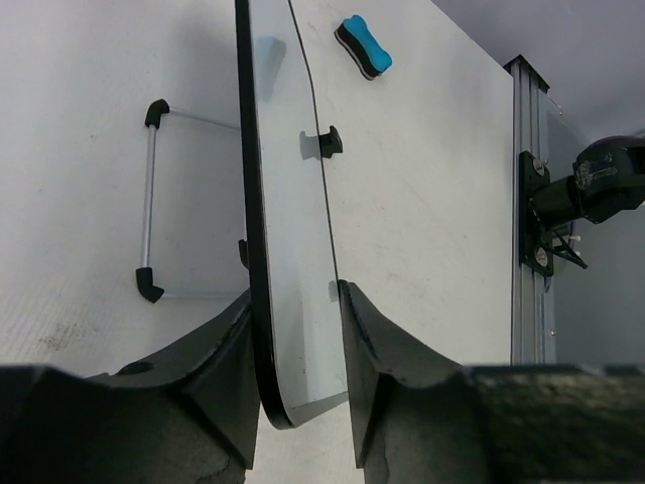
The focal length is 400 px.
Measured along its longest side, the blue eraser at (355, 35) is about 7.2 cm.
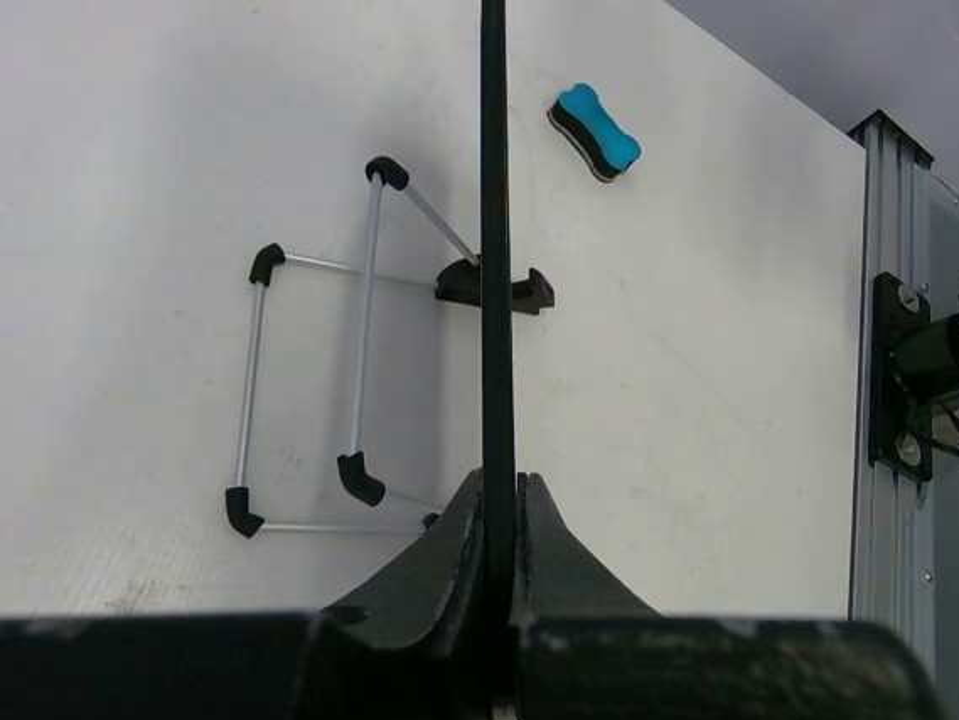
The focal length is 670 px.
Measured along its longest side, the small blue bone-shaped eraser at (578, 117) is about 7.4 cm.
